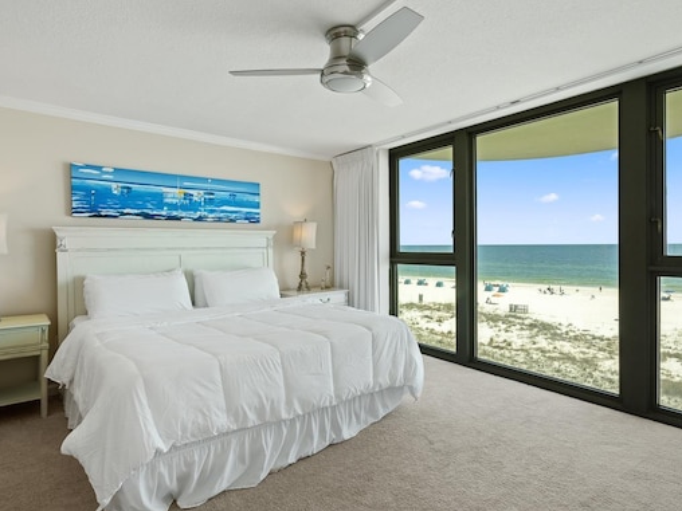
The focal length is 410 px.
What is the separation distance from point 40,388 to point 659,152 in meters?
4.78

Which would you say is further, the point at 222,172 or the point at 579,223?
the point at 222,172

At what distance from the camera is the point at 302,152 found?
204 inches

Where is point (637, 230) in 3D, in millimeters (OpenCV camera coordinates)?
(2145, -186, 2902)

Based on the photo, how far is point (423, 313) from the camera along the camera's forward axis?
4942 millimetres

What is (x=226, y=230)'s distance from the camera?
4.54 meters

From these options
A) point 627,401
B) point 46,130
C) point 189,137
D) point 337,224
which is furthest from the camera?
point 337,224

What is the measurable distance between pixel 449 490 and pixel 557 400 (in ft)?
5.43

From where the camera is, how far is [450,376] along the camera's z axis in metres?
3.91

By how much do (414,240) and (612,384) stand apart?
2426 mm

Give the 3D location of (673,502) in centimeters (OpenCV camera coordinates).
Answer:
(160, 119, 197)

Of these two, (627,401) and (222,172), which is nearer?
(627,401)

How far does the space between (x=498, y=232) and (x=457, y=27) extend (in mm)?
2322

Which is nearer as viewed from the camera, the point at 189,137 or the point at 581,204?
the point at 581,204

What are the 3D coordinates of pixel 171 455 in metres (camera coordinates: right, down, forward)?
(-0.81, 0.95, 2.03)

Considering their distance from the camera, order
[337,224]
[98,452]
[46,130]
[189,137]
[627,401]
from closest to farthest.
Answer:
[98,452] < [627,401] < [46,130] < [189,137] < [337,224]

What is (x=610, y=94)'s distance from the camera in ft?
9.97

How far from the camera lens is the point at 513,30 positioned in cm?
224

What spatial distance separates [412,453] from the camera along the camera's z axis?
2.49 m

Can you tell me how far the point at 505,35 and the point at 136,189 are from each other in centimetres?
343

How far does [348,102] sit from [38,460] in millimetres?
3227

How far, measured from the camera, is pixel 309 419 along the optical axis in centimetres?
252

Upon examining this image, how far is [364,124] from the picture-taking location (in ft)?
13.2
